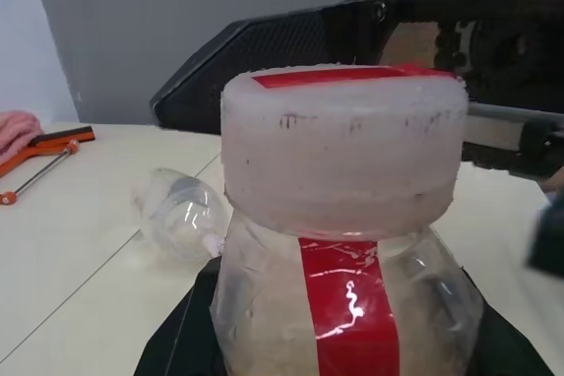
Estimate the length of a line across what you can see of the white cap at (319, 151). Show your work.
True size ≈ 3.7 cm
Endpoints: (222, 147), (460, 157)
Size in the image = sqrt((460 - 222)^2 + (157 - 147)^2) = 238 px
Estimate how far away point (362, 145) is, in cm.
5.3
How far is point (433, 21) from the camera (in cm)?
9.6
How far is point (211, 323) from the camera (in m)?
0.066
